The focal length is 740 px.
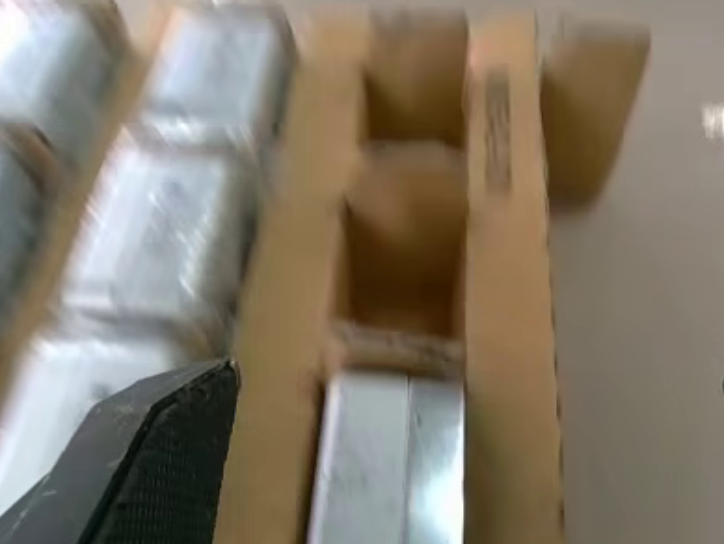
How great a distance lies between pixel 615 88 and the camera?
0.582 feet

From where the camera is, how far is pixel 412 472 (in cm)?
11.0

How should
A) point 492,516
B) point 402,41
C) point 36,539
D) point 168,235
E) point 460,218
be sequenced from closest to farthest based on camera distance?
point 36,539, point 492,516, point 168,235, point 460,218, point 402,41

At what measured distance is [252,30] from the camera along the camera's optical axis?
6.64 inches

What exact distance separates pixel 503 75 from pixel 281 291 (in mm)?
75

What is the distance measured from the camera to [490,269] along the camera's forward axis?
141mm

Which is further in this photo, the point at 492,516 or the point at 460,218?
the point at 460,218

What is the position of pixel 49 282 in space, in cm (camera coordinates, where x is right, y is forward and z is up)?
(-5.9, 14.4, -0.2)

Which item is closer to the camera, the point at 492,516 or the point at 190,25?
the point at 492,516

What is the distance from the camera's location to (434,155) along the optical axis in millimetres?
151

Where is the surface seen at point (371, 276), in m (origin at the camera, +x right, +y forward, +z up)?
(0.002, 0.168, -0.001)

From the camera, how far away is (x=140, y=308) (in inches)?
4.95

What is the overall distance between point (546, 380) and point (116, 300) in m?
0.07

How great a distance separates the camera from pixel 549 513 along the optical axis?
113mm

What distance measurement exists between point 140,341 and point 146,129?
5.0 centimetres

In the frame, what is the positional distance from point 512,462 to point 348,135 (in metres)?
0.08

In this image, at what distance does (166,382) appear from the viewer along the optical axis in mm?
91

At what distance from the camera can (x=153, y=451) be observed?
0.07m

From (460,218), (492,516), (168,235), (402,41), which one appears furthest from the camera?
(402,41)

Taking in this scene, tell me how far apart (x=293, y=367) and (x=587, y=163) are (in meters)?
0.10

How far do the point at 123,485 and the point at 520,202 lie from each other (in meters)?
0.10

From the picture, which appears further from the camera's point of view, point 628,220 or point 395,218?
point 628,220

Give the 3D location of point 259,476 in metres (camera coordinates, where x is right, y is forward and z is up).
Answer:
(-0.017, 0.119, -0.033)
